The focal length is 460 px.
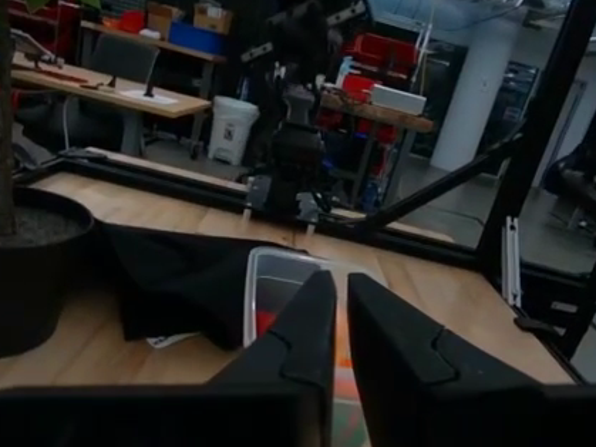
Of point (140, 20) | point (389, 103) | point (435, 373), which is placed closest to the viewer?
point (435, 373)

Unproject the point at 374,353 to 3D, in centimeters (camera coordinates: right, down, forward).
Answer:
(1.4, 2.3, 8.2)

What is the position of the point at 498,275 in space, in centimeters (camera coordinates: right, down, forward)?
(34.8, 9.0, 79.5)

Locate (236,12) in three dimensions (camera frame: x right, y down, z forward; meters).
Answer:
(-0.477, -1.653, 3.575)

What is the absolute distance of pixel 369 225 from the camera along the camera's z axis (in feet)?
2.656

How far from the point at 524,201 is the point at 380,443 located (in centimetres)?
78.2

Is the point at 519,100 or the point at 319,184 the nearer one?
the point at 319,184

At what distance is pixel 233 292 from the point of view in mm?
428

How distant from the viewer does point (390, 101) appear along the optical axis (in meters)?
2.551

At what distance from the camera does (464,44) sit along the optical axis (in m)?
4.740

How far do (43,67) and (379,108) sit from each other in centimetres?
179.6

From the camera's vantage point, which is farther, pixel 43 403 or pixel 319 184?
pixel 319 184

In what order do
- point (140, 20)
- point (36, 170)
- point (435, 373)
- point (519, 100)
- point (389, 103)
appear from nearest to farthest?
point (435, 373)
point (36, 170)
point (389, 103)
point (140, 20)
point (519, 100)

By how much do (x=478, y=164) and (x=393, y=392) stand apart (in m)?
0.763

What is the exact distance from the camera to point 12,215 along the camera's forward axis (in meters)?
0.344

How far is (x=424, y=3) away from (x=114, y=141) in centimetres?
363.0

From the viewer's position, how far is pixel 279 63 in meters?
0.613

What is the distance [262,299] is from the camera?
45.3 centimetres

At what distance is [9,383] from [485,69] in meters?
5.224

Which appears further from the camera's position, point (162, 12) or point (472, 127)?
point (472, 127)

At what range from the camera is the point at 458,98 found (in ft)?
15.925

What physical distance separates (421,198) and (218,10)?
10.503 ft

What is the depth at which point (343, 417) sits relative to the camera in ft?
0.980
